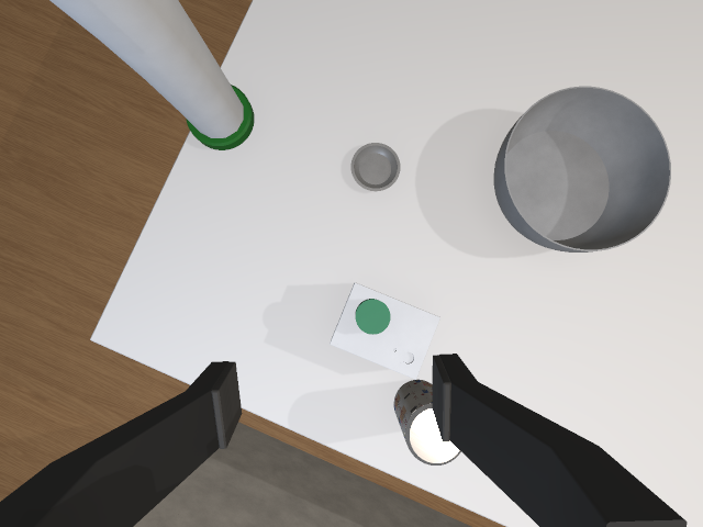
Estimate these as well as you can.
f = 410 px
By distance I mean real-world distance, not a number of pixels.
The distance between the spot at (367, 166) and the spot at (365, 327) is 24 cm.
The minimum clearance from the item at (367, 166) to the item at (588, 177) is 12 cm.
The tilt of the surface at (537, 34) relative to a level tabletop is 0°.
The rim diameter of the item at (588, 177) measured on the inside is 20 cm.
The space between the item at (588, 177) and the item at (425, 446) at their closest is 22 cm.
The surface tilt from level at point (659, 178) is 88°.
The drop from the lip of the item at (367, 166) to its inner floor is 1 cm.
